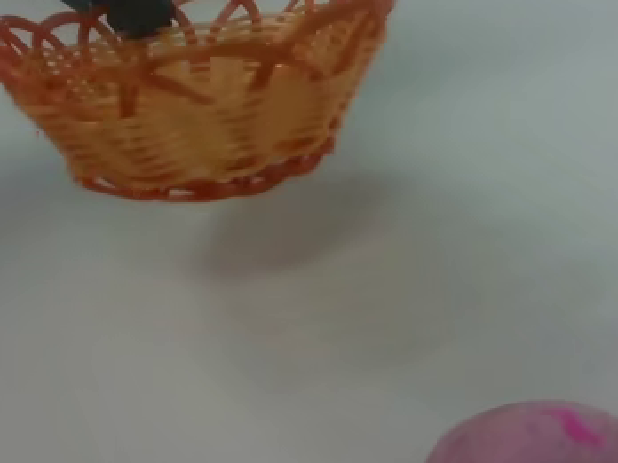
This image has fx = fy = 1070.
Which is the more distant of the surface at x=244, y=389 and the surface at x=462, y=70?
Answer:
surface at x=462, y=70
Depth estimate for the surface at x=52, y=164, please. In centimetres, please.
Answer:
45.0
What's the distance between the surface at x=112, y=366 and the surface at x=604, y=2 in centimetres?
Answer:
36.1
need distance the surface at x=462, y=70 to the surface at x=244, y=389
In centimetres, please.
Answer:
24.3
Looking at this photo, is the surface at x=221, y=447 farther from the camera than the surface at x=604, y=2?
Answer:
no
From the camera, how far is the surface at x=198, y=146 in centimetres?
Answer:
35.2
If you stretched a string from the surface at x=221, y=447 straight to the surface at x=198, y=146, how long would it be in centimetres?
Answer:
10.5
